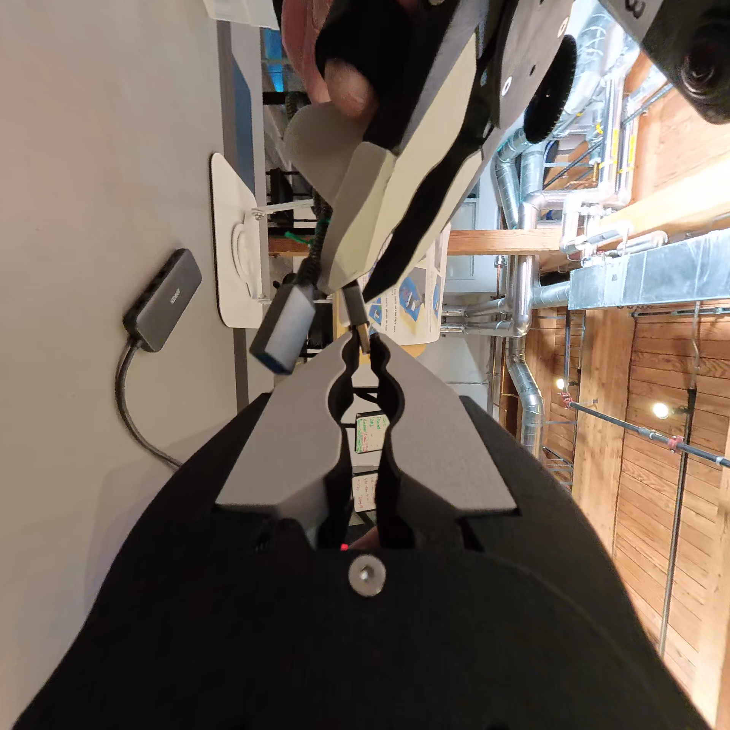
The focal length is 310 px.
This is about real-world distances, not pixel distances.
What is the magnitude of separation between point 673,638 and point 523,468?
4075 mm

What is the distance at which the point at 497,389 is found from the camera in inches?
179.58

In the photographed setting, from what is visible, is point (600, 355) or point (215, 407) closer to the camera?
point (215, 407)

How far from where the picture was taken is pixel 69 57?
0.203 m

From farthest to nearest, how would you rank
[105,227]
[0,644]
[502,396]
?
[502,396], [105,227], [0,644]

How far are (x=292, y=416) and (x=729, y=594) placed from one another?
3.013m

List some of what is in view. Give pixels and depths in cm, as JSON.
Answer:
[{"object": "dark grey hub", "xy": [164, 300], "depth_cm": 28.0}]

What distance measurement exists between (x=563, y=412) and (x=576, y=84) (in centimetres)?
327.9

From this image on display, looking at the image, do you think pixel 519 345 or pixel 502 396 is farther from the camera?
pixel 502 396

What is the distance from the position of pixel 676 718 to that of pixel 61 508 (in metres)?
0.286

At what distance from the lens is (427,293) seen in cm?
58.5

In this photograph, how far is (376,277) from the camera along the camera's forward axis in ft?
0.548

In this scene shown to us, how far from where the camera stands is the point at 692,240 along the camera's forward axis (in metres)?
1.519

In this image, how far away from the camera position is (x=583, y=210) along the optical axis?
2.420m

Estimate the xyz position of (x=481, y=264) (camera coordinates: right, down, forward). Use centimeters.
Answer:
(152.5, -131.2, 399.4)

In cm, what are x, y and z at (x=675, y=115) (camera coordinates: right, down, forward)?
(250.6, -201.4, 247.5)

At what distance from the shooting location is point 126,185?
25.1 cm

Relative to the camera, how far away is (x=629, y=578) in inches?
113.80
